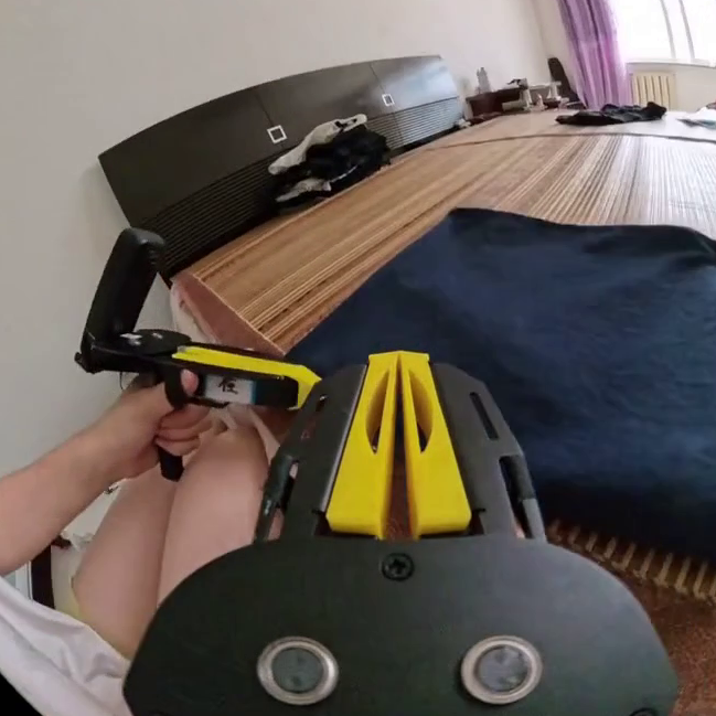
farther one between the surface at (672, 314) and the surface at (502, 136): The surface at (502, 136).
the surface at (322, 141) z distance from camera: 91.1cm.
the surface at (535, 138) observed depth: 72.7cm.
